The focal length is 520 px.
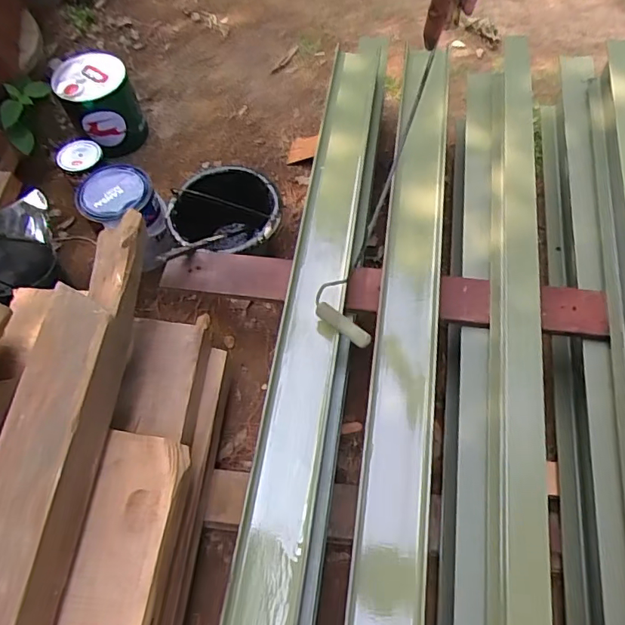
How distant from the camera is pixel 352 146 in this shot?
105.0cm

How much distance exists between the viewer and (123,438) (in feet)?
2.586

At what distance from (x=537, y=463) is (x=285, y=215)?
0.791 meters

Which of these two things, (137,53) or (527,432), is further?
(137,53)

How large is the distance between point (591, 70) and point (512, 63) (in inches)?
11.37

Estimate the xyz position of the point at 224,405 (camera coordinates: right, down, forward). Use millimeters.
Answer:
(-184, 195, 1077)

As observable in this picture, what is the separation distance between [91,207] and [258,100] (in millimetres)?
664

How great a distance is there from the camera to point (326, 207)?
0.973 m

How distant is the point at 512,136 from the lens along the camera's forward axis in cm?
95.9

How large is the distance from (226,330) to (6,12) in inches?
43.73

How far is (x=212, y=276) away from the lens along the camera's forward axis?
0.955 meters

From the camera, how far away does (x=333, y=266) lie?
927 mm

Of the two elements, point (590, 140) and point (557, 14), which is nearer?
point (590, 140)

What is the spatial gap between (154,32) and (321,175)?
1.110 metres

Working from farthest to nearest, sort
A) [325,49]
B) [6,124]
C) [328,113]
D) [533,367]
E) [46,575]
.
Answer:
[325,49]
[6,124]
[328,113]
[533,367]
[46,575]

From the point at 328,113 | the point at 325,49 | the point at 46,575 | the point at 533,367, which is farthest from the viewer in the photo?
the point at 325,49

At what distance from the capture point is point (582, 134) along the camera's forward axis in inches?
43.18

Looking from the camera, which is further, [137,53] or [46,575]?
[137,53]

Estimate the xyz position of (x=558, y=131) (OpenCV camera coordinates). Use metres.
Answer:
(0.637, -0.467, 1.331)

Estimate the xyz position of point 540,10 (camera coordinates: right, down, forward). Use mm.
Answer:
(773, -1023, 1744)

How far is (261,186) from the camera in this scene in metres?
1.163

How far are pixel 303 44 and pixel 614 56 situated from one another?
952mm

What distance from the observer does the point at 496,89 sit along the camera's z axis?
3.882 ft
